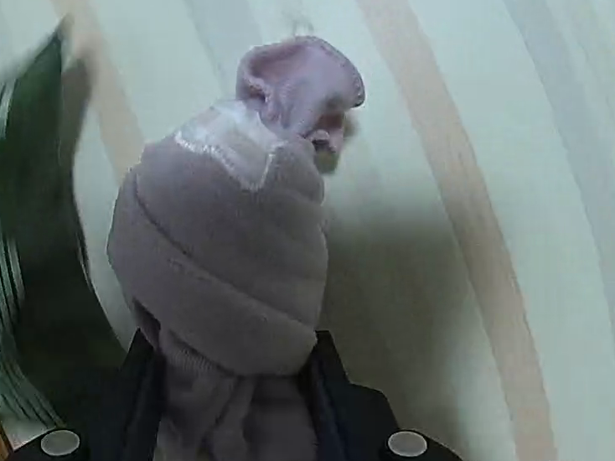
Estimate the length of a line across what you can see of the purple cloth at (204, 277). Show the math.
Actual size ≈ 4.2 cm
Opposite edges: (114, 269), (323, 289)
Size in pixels = √((323 - 114)² + (289 - 269)²) = 210 px
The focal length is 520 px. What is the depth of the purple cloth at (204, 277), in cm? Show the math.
Depth = focal length × actual size / size in pixels = 520 × 4.2 / 210 = 10.4 cm
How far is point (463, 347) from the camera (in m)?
0.121
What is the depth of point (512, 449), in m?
0.119
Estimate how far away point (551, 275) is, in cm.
11.4
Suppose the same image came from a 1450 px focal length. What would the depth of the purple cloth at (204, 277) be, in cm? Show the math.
Depth = focal length × actual size / size in pixels = 1450 × 4.2 / 210 = 29.0 cm
